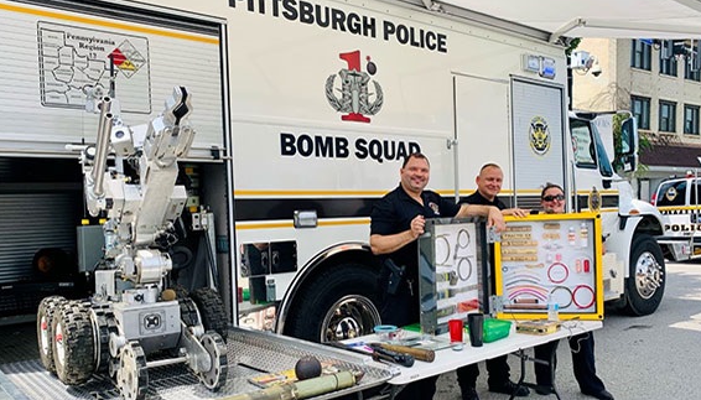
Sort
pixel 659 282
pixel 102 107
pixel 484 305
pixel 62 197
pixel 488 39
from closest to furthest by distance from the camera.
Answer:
pixel 102 107
pixel 484 305
pixel 62 197
pixel 488 39
pixel 659 282

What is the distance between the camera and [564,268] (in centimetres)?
435

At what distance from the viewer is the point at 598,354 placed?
22.2ft

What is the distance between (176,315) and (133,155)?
0.79 meters

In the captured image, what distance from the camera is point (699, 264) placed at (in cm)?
1527

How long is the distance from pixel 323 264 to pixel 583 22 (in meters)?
3.85

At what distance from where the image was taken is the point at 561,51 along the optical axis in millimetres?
7180

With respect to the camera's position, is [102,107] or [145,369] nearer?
[145,369]

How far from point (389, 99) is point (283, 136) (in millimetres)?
1105

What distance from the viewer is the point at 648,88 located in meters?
25.7

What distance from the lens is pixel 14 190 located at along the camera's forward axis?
4.76 m

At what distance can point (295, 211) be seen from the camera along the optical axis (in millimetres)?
4772

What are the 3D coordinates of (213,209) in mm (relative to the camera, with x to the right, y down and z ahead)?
(-913, 66, 4542)

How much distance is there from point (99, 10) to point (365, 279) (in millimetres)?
2684

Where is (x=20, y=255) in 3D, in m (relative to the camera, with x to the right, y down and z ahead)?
(-2.45, 0.41, 5.05)

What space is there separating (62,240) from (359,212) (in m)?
2.31

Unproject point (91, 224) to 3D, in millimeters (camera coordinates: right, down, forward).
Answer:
(-1663, 159, 4363)

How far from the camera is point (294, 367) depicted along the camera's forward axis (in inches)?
127

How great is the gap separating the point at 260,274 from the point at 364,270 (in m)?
1.04

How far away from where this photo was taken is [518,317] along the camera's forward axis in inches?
170

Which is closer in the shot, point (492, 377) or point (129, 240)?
point (129, 240)

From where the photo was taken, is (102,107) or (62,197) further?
(62,197)

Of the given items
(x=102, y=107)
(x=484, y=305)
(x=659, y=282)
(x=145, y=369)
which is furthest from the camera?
(x=659, y=282)
